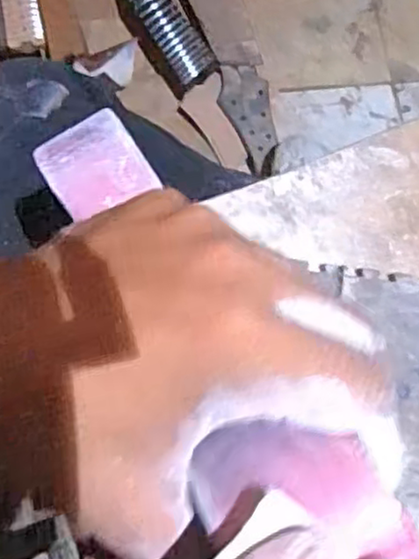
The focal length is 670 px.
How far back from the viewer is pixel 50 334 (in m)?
0.190

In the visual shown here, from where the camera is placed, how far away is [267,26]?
1.164 metres

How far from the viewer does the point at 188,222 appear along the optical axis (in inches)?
8.02

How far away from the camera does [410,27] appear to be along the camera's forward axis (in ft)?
3.806

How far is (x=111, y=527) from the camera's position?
20.0cm

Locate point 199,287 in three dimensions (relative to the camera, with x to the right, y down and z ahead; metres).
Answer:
(-0.002, 0.001, 0.187)

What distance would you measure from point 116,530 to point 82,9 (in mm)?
1144

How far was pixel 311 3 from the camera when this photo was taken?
117.9 centimetres

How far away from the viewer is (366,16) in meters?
1.168

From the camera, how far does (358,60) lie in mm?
1141

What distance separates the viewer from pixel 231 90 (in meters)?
1.048

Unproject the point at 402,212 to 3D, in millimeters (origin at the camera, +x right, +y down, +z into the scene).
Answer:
(188, -65, 643)

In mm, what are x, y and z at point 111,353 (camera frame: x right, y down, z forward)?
(-25, 18, 184)

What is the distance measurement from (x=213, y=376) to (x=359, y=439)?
42 millimetres
